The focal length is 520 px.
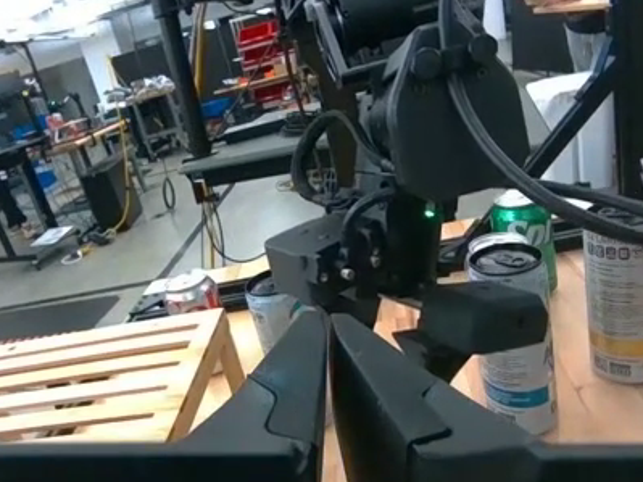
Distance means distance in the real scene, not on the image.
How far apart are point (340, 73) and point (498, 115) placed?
0.314 feet

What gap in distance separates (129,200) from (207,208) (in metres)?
3.503

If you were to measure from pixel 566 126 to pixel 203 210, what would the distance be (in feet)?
2.955

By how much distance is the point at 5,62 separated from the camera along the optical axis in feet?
15.256

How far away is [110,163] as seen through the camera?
14.394 feet

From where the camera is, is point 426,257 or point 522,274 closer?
point 426,257

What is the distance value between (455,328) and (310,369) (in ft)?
0.665

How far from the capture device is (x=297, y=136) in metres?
1.189

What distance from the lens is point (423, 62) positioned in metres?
0.228

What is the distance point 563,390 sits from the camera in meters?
0.492

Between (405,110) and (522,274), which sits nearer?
(405,110)

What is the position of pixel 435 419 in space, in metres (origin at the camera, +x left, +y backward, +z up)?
(-0.014, -0.064, -0.021)

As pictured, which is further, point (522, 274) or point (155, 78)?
point (155, 78)

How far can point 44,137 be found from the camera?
159.41 inches

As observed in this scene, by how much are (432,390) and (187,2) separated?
1225mm

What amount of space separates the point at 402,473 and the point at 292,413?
0.048 ft

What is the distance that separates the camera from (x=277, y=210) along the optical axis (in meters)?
3.973

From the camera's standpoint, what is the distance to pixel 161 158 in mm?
5437

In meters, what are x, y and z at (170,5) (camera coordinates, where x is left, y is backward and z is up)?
(0.330, -1.109, 0.512)

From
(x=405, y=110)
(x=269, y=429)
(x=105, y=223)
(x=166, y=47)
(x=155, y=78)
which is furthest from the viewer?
(x=155, y=78)

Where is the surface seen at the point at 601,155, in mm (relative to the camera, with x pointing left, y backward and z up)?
(-1478, -2882, 452)

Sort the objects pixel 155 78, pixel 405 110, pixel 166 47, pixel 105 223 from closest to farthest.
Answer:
1. pixel 405 110
2. pixel 166 47
3. pixel 105 223
4. pixel 155 78

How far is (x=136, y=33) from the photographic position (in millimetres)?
5017
